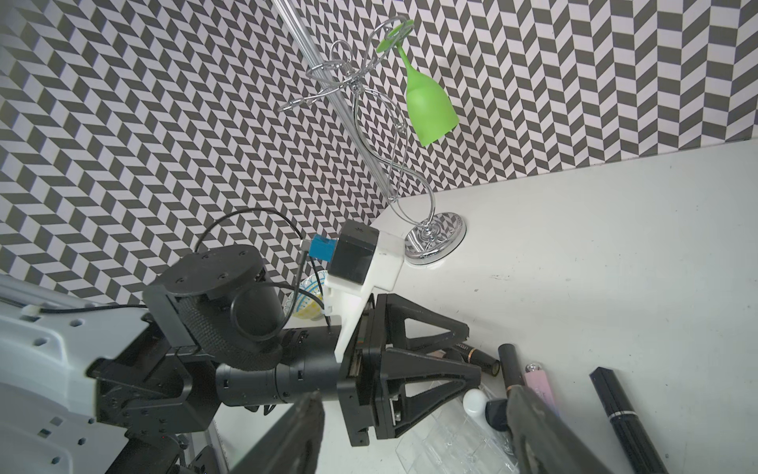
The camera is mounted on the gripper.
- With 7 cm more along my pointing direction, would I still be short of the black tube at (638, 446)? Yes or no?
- no
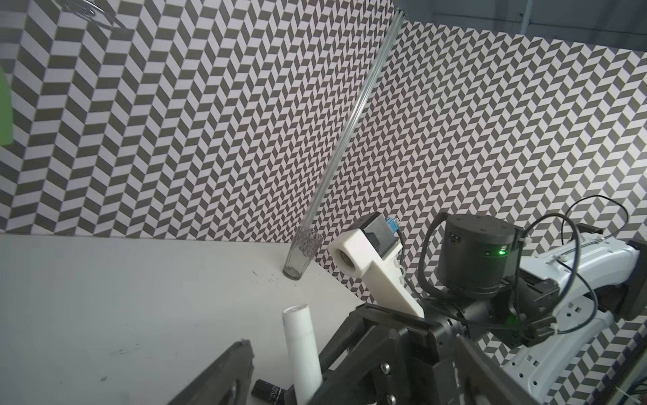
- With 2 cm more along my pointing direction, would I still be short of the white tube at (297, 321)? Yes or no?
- yes
